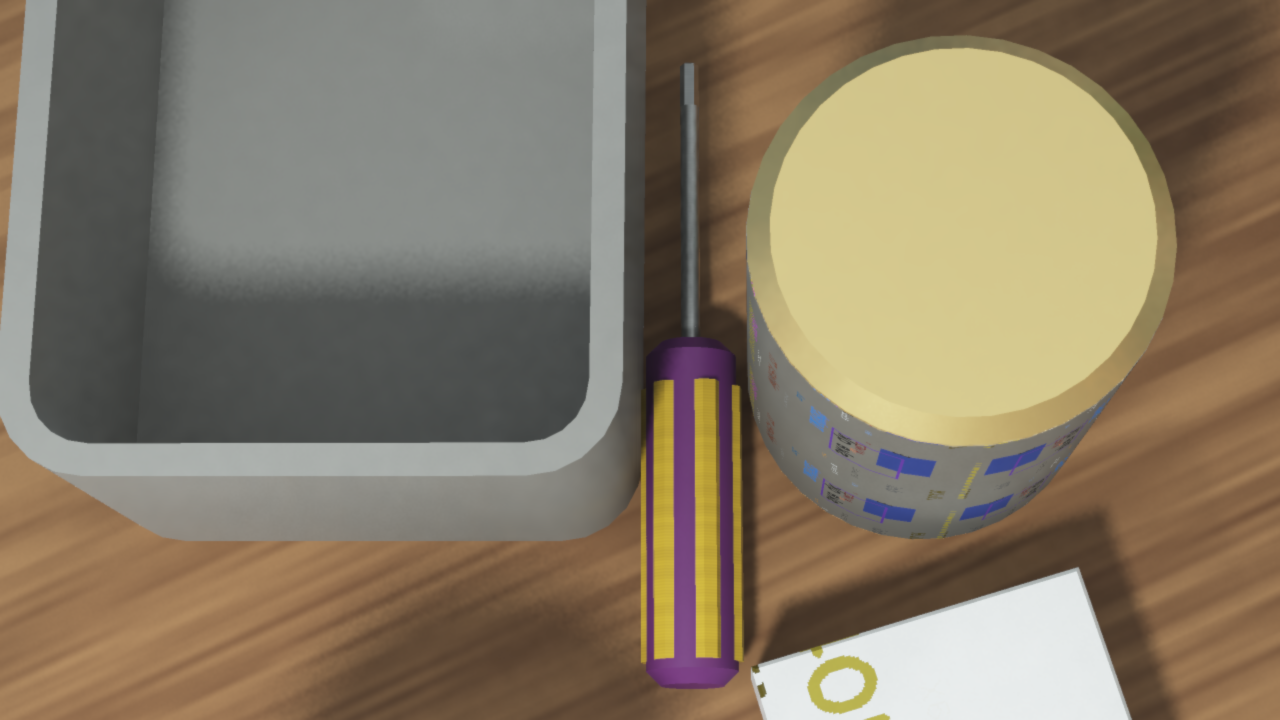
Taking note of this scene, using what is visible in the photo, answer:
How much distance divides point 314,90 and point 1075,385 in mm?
209

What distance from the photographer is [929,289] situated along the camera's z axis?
0.38m

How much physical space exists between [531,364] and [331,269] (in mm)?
50

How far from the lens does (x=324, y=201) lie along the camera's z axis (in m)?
0.50

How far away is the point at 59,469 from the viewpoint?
1.347 ft

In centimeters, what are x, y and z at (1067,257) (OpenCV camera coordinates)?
(7.3, -1.7, 37.7)

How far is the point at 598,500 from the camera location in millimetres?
450

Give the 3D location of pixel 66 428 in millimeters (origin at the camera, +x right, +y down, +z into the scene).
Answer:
(-113, 13, 434)

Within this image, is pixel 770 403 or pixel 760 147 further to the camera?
pixel 760 147

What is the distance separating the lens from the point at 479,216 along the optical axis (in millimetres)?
496

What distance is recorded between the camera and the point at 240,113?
505 millimetres

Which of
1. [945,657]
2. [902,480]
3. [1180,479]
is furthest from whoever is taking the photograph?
[1180,479]

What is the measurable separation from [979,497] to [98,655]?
0.19m

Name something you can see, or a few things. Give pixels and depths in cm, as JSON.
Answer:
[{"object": "screwdriver", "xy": [691, 474], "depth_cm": 46.2}]

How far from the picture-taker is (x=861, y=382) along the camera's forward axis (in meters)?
0.37

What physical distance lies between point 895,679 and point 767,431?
0.06 metres

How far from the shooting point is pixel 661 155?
501 mm

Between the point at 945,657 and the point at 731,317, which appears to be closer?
the point at 945,657
